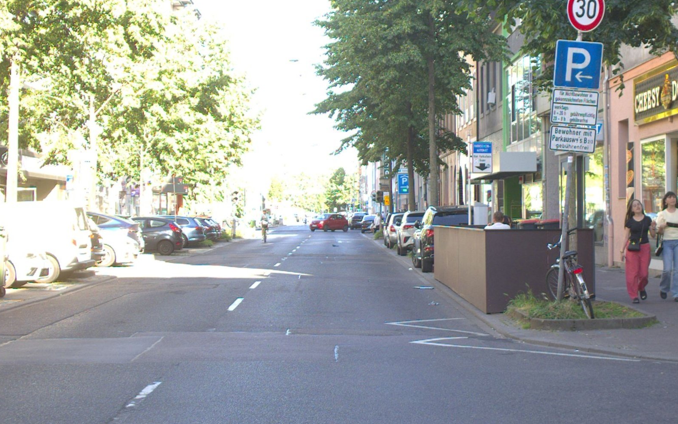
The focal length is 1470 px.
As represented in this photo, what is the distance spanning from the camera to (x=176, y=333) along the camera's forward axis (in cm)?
1925

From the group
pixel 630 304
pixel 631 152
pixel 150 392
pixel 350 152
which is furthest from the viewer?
pixel 350 152

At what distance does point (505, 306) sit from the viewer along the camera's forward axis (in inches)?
858

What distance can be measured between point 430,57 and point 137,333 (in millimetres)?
26478

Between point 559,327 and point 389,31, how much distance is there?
2889 cm

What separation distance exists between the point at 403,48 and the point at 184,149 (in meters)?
15.2

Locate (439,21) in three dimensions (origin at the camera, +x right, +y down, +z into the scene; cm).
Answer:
(325, -610, 4712)

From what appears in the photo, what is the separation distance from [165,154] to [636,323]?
42.4m

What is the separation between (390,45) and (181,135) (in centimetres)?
839

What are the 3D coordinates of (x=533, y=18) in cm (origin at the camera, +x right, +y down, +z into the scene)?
(289, -286, 2173)

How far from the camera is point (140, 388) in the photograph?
13126 mm

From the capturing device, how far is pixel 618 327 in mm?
18256

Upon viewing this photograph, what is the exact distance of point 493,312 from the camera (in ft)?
73.9

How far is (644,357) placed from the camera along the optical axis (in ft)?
52.4

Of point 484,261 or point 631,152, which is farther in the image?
point 631,152

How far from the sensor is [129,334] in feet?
63.0

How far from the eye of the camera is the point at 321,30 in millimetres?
48305

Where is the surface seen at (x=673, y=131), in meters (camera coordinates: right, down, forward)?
(6.70, -1.59, 29.30)

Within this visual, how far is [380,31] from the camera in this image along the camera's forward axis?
1776 inches

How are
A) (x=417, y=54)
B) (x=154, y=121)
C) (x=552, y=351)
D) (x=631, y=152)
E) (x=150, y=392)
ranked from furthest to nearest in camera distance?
(x=154, y=121) > (x=417, y=54) > (x=631, y=152) > (x=552, y=351) > (x=150, y=392)

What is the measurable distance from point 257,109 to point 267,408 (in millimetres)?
66908

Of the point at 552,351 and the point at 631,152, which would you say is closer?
the point at 552,351

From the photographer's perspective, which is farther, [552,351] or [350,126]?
[350,126]
